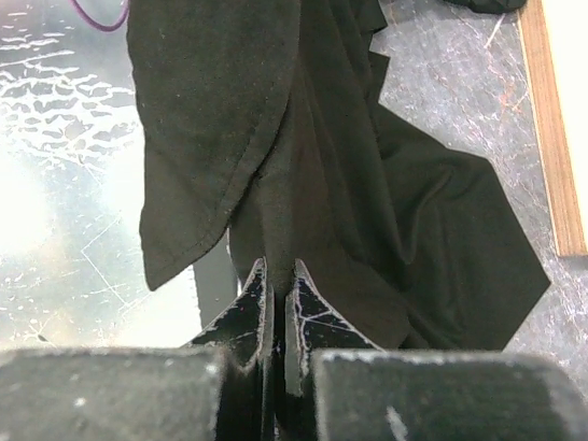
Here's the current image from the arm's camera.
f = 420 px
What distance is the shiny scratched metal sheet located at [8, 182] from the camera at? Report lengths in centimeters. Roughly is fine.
51 cm
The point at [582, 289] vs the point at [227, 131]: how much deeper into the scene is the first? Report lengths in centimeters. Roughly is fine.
35 cm
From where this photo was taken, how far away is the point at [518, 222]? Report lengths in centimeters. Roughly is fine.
49 cm
